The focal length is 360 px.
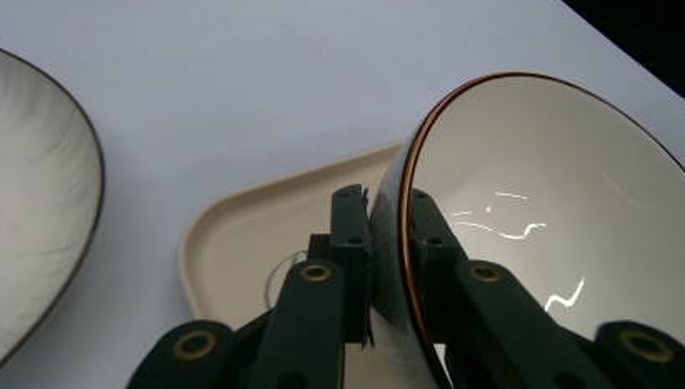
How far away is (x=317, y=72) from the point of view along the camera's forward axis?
0.264m

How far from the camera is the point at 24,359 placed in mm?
126

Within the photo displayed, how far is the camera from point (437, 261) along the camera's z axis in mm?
67

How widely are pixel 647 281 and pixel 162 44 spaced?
0.273m

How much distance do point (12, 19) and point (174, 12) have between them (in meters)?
0.090

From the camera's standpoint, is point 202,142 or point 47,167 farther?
point 202,142

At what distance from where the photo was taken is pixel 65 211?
5.82 inches

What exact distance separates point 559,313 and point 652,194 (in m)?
0.045

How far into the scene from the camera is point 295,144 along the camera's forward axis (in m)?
0.219

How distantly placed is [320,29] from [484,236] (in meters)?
0.232

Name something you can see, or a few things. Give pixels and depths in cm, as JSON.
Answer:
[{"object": "bowl", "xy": [554, 202], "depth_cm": 11.8}]

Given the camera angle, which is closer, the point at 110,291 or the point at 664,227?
the point at 664,227

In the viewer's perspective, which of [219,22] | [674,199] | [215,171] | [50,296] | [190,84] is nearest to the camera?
[674,199]

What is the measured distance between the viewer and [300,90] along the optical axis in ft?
0.810

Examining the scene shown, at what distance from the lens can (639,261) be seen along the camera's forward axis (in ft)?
0.346

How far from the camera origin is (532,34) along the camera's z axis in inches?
16.31

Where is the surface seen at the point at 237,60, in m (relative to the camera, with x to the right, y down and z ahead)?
(-0.072, -0.091, 0.246)

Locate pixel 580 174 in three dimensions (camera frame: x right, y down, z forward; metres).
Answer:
(0.074, -0.006, 0.112)
